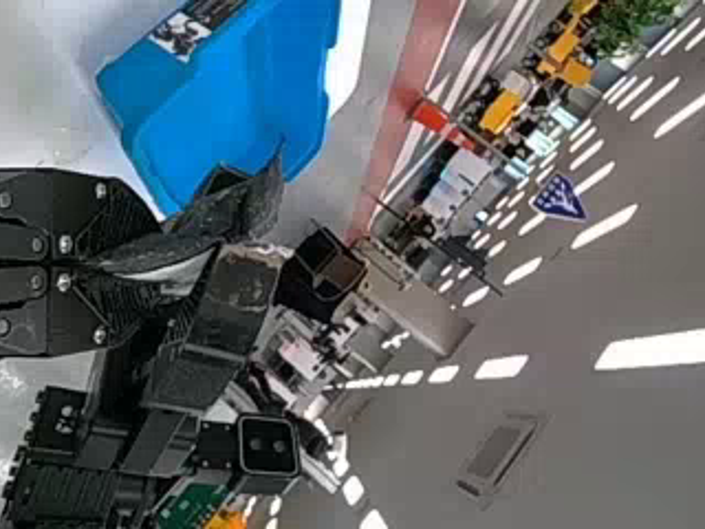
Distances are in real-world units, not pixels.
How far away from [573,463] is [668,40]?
9.816 m

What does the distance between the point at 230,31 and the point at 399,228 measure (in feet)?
30.122

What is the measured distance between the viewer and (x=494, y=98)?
8.733 meters

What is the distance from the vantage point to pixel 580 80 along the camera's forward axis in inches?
378.08

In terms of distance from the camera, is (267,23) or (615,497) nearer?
(267,23)

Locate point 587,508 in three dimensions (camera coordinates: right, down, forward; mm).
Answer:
(1424, 1491, 3038)

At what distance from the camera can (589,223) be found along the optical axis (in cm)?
648.9

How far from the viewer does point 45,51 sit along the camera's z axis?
299 millimetres

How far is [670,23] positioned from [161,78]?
40.603ft

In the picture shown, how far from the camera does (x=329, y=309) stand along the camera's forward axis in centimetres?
485.5

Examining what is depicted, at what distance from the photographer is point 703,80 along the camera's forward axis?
683.9cm

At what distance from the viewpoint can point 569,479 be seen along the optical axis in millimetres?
3359

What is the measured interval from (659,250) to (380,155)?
111.85 inches

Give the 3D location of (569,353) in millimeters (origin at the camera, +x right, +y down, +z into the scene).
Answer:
(1997, 829, 4609)

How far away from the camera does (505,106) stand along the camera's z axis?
8718 millimetres

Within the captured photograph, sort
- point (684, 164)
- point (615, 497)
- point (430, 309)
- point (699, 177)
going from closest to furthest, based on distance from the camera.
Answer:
point (615, 497), point (699, 177), point (684, 164), point (430, 309)

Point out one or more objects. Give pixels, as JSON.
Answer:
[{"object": "packet", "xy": [234, 208]}]

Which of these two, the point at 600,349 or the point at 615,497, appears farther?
the point at 600,349
